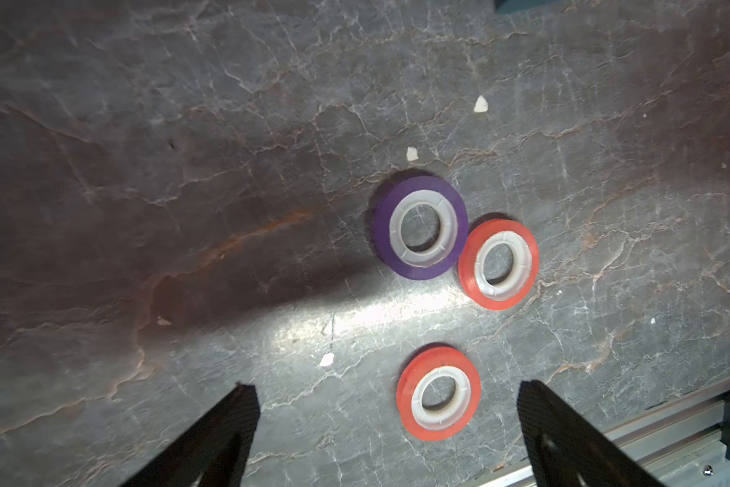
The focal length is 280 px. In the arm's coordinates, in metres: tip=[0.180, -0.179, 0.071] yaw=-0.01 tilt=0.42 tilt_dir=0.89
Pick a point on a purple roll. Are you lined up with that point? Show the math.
Purple roll: at (422, 190)
Spot straight below the gripper: (359, 319)
Gap right in the image ≈ 0.034 m
Gap up in the image ≈ 0.066 m
Image right, in the arm's axes = (cos(yaw), sin(yaw)) = (cos(-0.01), sin(-0.01)) = (1.000, -0.010)
Image up, in the arm's axes = (-sin(yaw), cos(yaw)) = (0.010, 1.000)
Move = gap right * image right + gap up * image up = 0.034 * (1.000, -0.010) + 0.066 * (0.010, 1.000) = (0.035, 0.066) m
Goal = tip + move = (0.180, -0.179) + (0.035, 0.066) = (0.215, -0.113) m
Distance to move = sqrt(0.035^2 + 0.066^2) = 0.075 m
Lined up (within 0.02 m)? 0.075 >= 0.02, so no
